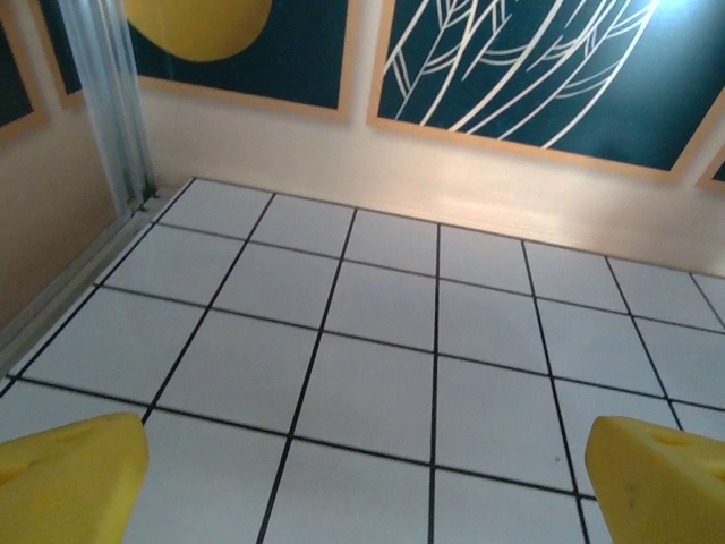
Could you check if the metal corner post near (108, 102) is closer to the camera than 0.24 m?
Answer:
no
Guess how far the surface at (139, 415) is from the lens. Answer in metres.
Answer:
0.306 m
What's nearer the camera in this picture, the surface at (501, 509) or the surface at (517, 60)?
Answer:
the surface at (501, 509)
0.4 m — is the surface at (544, 237) closer than that to the camera?
Answer:
no
Tell me the distance from the viewpoint to the surface at (604, 50). Answer in metres.
Answer:
0.399 m
How much distance separates the camera from the surface at (449, 96) (metres)?
Answer:
0.444 m
